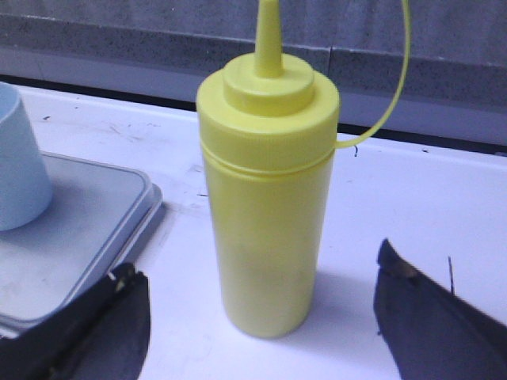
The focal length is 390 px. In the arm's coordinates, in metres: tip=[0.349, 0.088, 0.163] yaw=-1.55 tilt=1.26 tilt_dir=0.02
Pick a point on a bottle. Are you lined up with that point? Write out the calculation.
Bottle: pixel (268, 110)
Spot straight below the gripper: below the image
Offset right in the image ≈ 0.004 m
Offset up in the image ≈ 0.066 m
Image right, in the arm's axes = (cos(yaw), sin(yaw)) = (cos(-1.55), sin(-1.55)) = (0.021, -1.000)
Image up, in the arm's axes = (-sin(yaw), cos(yaw)) = (1.000, 0.021)
Move = offset right * image right + offset up * image up = 0.004 * (0.021, -1.000) + 0.066 * (1.000, 0.021) = (0.066, -0.003) m
Goal = tip + move = (0.349, 0.088) + (0.066, -0.003) = (0.415, 0.085) m
Distance to move = sqrt(0.066^2 + (-0.003)^2) = 0.066 m
Lined up (within 0.02 m)? 0.066 >= 0.02, so no
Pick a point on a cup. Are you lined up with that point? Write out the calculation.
Cup: pixel (25, 184)
Spot straight below the gripper: below the image
Offset right in the image ≈ -0.157 m
Offset up in the image ≈ 0.135 m
Image right, in the arm's axes = (cos(yaw), sin(yaw)) = (cos(-1.55), sin(-1.55)) = (0.021, -1.000)
Image up, in the arm's axes = (-sin(yaw), cos(yaw)) = (1.000, 0.021)
Move = offset right * image right + offset up * image up = -0.157 * (0.021, -1.000) + 0.135 * (1.000, 0.021) = (0.132, 0.160) m
Goal = tip + move = (0.349, 0.088) + (0.132, 0.160) = (0.481, 0.248) m
Distance to move = sqrt(0.132^2 + 0.160^2) = 0.207 m
Lined up (within 0.02 m)? 0.207 >= 0.02, so no
